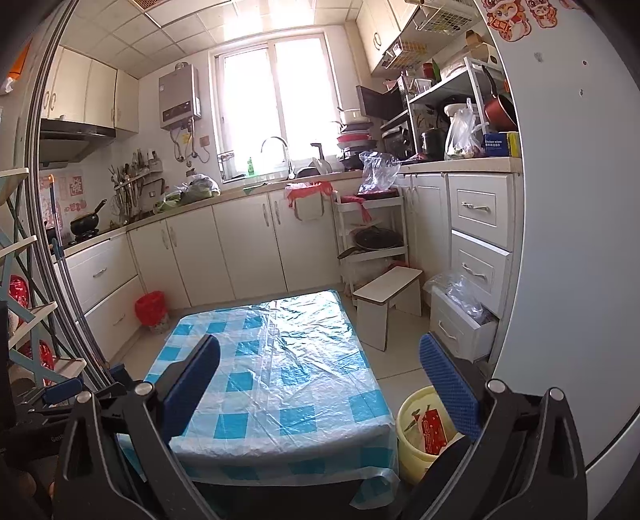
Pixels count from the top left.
pixel (351, 75) further from lens than pixel (513, 313)
(yes/no) yes
What's the range from the camera to pixel (335, 127)? (Unit: cm) 179.9 centimeters
Please estimate how far pixel (335, 127) lies from pixel (513, 313). (Unit: cm) 190.4 centimeters
